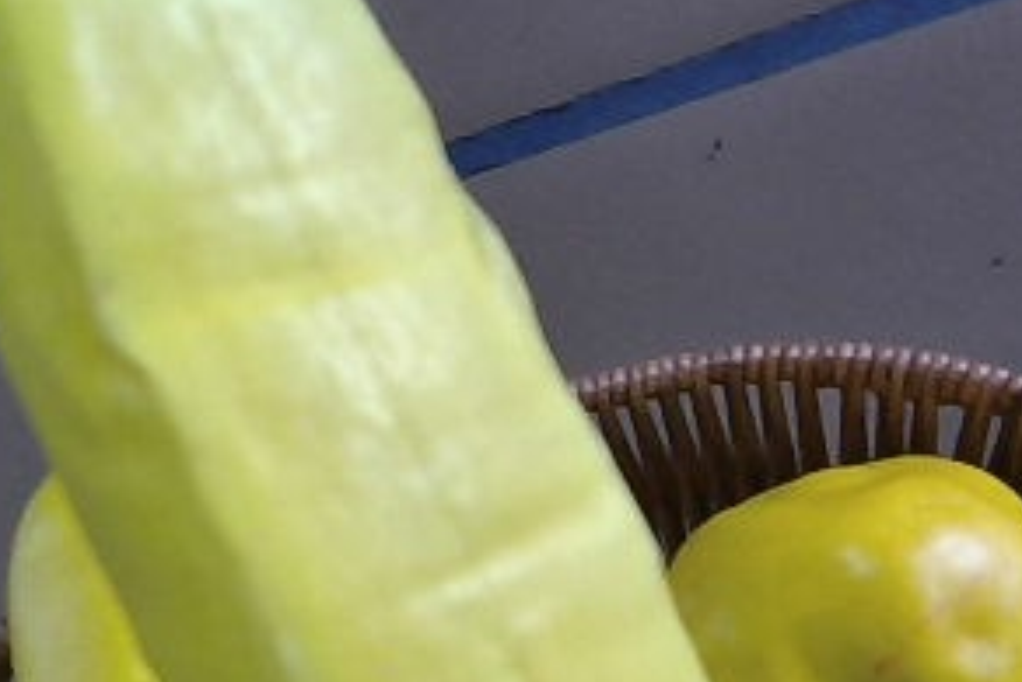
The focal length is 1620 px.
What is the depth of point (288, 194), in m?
0.126
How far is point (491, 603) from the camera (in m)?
0.125
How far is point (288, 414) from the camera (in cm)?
12.2
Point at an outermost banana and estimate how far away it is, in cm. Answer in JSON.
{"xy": [372, 540], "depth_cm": 12.2}
